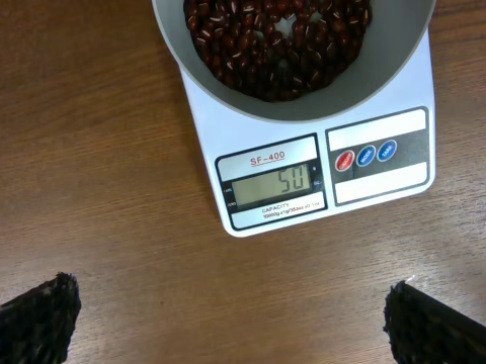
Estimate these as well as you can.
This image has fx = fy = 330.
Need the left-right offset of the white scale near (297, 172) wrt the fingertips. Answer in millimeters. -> 39 millimeters to the right
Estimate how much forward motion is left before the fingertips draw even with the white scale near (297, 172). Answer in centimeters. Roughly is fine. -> 13 centimeters
